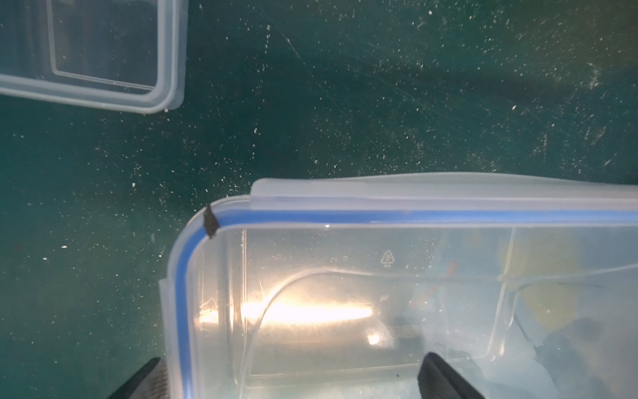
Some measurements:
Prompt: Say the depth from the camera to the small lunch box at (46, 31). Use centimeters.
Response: approx. 12 cm

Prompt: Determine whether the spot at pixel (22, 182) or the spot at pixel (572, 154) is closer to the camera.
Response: the spot at pixel (22, 182)

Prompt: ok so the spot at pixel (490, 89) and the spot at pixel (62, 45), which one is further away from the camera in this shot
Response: the spot at pixel (490, 89)

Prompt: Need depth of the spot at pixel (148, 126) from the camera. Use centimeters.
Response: approx. 14 cm

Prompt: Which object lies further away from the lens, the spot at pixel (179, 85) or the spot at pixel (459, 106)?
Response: the spot at pixel (459, 106)

